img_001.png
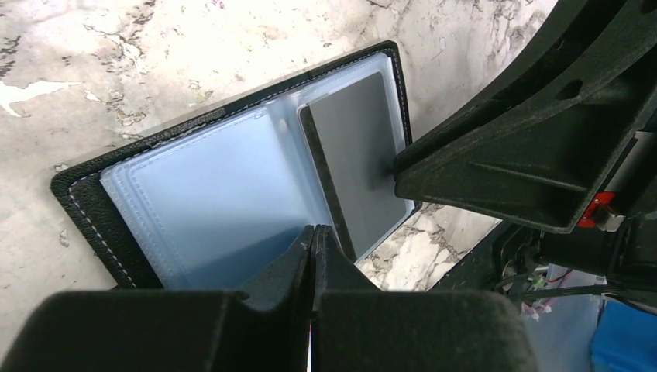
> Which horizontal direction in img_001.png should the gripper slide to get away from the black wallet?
Right
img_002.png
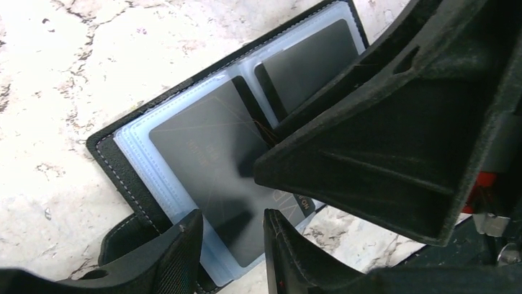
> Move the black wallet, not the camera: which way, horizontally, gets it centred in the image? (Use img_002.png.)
Right
